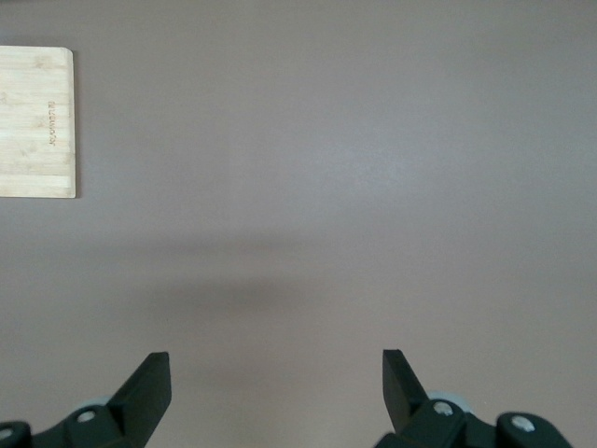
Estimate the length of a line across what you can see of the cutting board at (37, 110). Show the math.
True span ≈ 23.6 cm
Endpoints: (37, 48), (37, 196)
Apparent span = 196 − 48 = 148 px
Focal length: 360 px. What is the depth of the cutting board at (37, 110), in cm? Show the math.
Depth = focal length × true span / apparent span = 360 × 23.6 / 148 = 57.4 cm
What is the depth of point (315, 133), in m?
0.585
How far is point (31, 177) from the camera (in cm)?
58.4
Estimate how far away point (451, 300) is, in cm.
60.2
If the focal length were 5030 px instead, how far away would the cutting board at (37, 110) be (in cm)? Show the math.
Depth = focal length × true span / apparent span = 5030 × 23.6 / 148 = 802.1 cm
